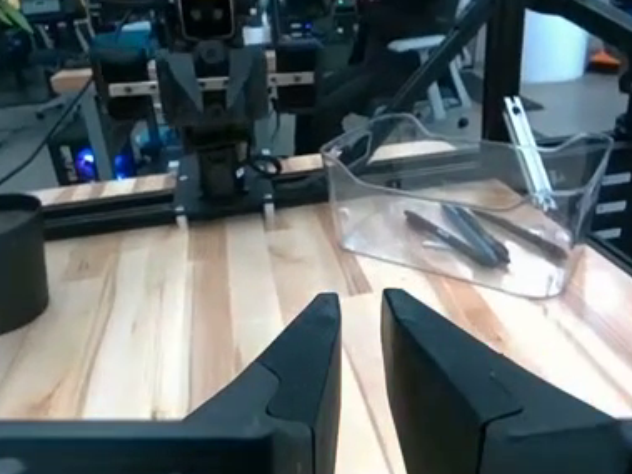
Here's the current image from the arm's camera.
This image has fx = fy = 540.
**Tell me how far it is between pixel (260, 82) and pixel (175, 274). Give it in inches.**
Roughly 8.6 in in a straight line.

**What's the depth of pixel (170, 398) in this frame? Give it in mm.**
It's 393 mm away.

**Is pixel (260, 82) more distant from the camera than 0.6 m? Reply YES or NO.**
NO

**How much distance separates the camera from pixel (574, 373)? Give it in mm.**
Its depth is about 388 mm.

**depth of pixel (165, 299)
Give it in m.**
Approximately 0.510 m.

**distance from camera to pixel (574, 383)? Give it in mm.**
Pixel (574, 383) sits about 379 mm away.

